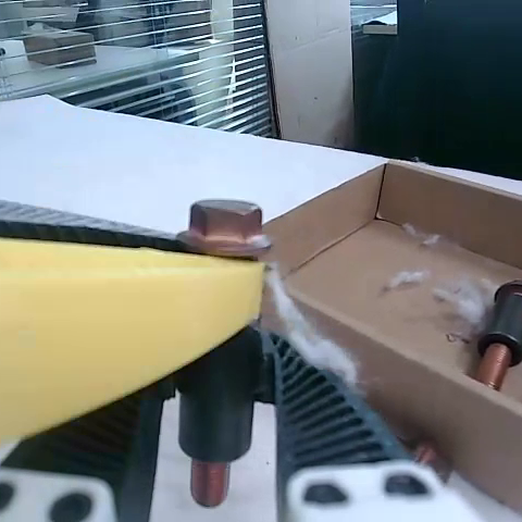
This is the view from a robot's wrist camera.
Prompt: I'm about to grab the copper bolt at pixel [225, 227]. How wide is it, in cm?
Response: 1.8 cm.

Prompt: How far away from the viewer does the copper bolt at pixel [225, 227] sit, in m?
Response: 0.115 m.

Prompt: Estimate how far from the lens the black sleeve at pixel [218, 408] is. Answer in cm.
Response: 11.9 cm.

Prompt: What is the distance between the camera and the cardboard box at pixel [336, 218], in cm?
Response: 31.9 cm.

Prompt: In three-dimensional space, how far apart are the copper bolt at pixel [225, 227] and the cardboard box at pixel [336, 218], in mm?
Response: 217 mm.

